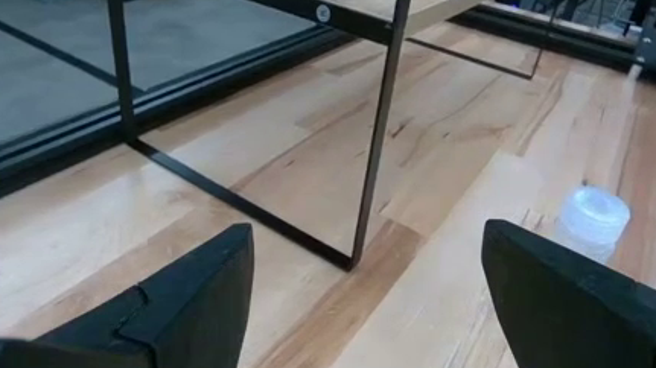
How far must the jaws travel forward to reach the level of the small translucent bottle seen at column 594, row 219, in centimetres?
14 centimetres
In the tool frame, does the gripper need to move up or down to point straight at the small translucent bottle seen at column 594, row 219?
down
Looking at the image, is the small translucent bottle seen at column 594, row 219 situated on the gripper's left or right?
right
